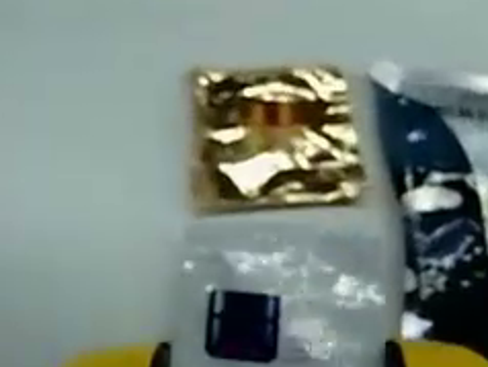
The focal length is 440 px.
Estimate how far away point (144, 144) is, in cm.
15.9
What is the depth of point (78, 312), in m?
0.126
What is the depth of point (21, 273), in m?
0.129
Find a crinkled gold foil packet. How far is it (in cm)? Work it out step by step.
Pixel: (273, 126)
Endpoints: (196, 141), (358, 135)
Span in the image = sqrt((358 - 196)^2 + (141 - 135)^2) = 162 px
Actual span ≈ 6.3 cm
Distance = focal length * actual span / span in the image = 440 * 6.3 / 162 = 17.1 cm
